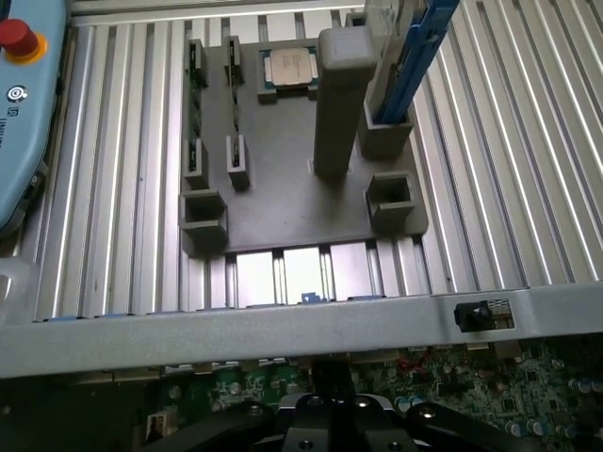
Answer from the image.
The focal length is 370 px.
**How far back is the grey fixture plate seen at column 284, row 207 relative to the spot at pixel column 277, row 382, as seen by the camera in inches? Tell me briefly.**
Depth difference is 2.4 inches.

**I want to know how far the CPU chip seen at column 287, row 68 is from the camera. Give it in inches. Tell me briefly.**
The depth is 14.0 inches.

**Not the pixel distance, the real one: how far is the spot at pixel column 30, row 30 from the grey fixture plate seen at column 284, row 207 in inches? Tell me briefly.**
approx 10.9 inches

